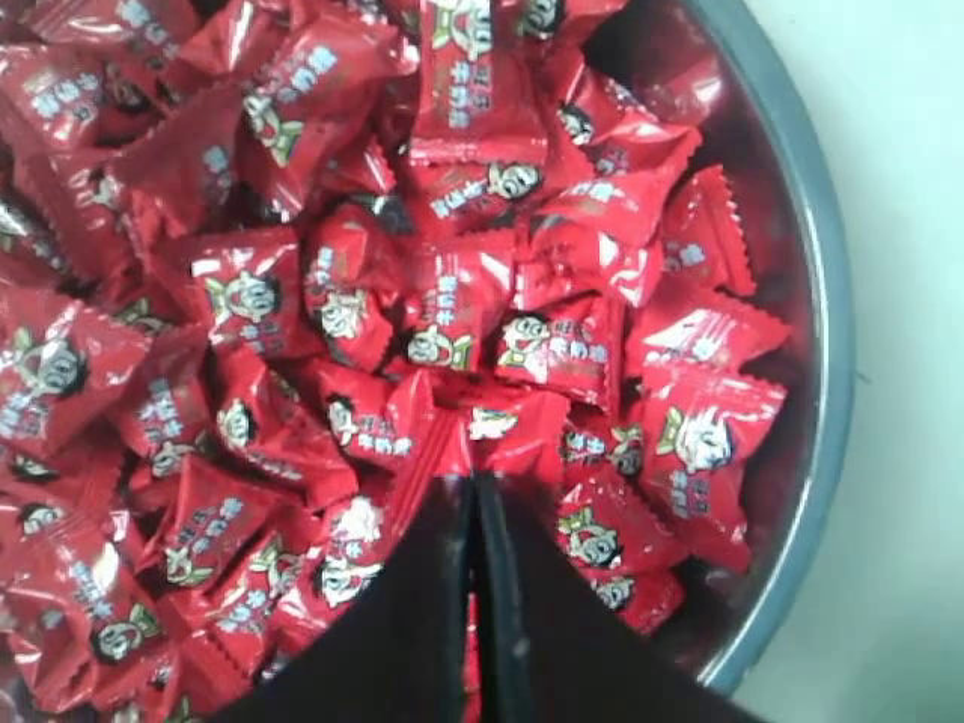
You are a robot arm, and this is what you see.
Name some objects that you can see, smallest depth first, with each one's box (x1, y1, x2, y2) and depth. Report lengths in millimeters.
1. red wrapped candy: [108, 84, 243, 255]; 140 mm
2. round metal bowl: [587, 0, 854, 694]; 146 mm
3. red wrapped candy: [408, 0, 547, 166]; 148 mm
4. red wrapped candy: [23, 0, 199, 96]; 150 mm
5. red wrapped candy: [0, 289, 149, 459]; 153 mm
6. red wrapped candy: [0, 44, 158, 155]; 153 mm
7. red wrapped candy: [642, 363, 786, 571]; 157 mm
8. red wrapped candy: [547, 48, 702, 182]; 159 mm
9. red wrapped candy: [179, 226, 310, 358]; 162 mm
10. red wrapped candy: [625, 276, 789, 377]; 163 mm
11. red wrapped candy: [660, 166, 756, 297]; 164 mm
12. red wrapped candy: [217, 348, 357, 509]; 166 mm
13. red wrapped candy: [405, 232, 515, 372]; 167 mm
14. red wrapped candy: [298, 362, 435, 471]; 168 mm
15. red wrapped candy: [108, 327, 212, 477]; 168 mm
16. red wrapped candy: [496, 295, 624, 414]; 168 mm
17. red wrapped candy: [0, 518, 169, 712]; 170 mm
18. red wrapped candy: [560, 407, 643, 490]; 170 mm
19. red wrapped candy: [556, 467, 687, 575]; 170 mm
20. red wrapped candy: [583, 571, 685, 636]; 171 mm

